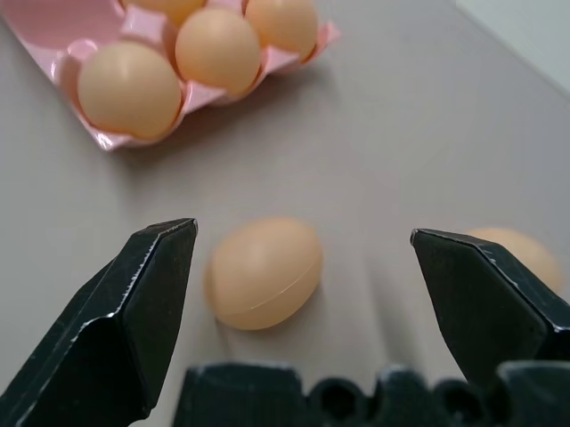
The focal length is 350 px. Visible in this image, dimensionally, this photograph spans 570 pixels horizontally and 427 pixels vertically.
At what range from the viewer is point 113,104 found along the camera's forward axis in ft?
0.44

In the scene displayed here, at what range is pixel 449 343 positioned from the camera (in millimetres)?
83

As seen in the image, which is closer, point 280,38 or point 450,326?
point 450,326

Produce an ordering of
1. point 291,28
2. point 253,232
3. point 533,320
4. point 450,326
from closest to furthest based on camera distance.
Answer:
point 533,320 < point 450,326 < point 253,232 < point 291,28

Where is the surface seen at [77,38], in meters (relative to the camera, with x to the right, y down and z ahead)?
(-0.094, -0.081, 0.160)

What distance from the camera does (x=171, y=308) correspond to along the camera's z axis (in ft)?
0.25

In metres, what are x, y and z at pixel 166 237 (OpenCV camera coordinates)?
(-0.025, 0.005, 0.076)

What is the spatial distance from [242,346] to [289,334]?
1.8cm

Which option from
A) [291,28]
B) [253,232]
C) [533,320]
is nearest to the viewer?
[533,320]

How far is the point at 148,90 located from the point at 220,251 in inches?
2.72

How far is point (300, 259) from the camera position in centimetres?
12.0

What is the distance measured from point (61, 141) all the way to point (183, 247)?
110 millimetres

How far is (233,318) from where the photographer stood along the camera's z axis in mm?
115

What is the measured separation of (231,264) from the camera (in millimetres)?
117

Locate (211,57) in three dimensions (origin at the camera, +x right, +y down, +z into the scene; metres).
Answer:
(-0.030, -0.067, 0.151)

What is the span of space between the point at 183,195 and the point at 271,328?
69mm

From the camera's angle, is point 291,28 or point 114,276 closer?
point 114,276

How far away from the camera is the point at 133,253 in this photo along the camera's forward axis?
6.8cm

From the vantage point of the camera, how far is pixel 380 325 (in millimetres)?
138

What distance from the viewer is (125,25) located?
15.5 cm

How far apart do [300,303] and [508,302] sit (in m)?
0.07

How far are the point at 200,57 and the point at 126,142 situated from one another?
49mm

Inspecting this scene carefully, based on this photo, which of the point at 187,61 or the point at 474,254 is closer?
the point at 474,254
